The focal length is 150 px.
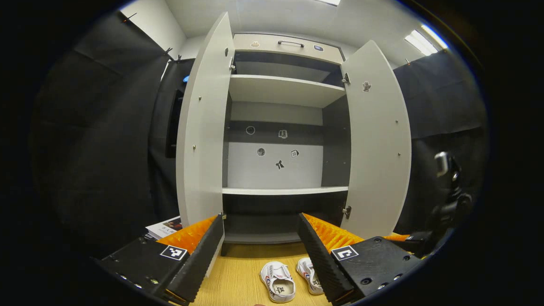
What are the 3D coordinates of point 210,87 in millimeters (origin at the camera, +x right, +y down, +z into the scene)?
(-129, -155, 270)

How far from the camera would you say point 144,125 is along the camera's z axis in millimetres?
672

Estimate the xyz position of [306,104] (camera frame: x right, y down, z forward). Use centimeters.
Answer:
(17.8, -27.9, 71.8)

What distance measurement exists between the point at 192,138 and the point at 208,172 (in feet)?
0.37

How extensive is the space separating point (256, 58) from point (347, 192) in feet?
2.35

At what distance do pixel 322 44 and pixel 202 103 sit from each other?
0.67 metres

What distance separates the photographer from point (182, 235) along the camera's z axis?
89 mm

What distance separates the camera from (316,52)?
1.668 ft

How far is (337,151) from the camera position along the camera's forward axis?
1.944 feet

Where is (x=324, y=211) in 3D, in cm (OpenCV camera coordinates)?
(24.7, 31.1, 62.6)

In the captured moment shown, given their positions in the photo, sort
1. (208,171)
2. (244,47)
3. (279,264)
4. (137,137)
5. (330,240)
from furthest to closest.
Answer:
(137,137) → (244,47) → (279,264) → (208,171) → (330,240)

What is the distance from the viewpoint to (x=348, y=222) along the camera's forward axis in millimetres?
434

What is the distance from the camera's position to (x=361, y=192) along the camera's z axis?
406 millimetres

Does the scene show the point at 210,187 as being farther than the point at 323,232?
Yes

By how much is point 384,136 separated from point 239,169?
605 mm

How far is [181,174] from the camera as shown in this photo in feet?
0.60

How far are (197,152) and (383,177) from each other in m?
0.45

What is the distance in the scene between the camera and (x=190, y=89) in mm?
189

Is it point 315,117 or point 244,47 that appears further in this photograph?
point 315,117

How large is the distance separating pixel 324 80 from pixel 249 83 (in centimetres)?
42.1

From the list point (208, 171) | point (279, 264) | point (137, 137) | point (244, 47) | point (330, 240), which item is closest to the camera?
point (330, 240)

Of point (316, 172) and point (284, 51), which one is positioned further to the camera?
point (316, 172)

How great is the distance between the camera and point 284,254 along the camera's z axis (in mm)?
455
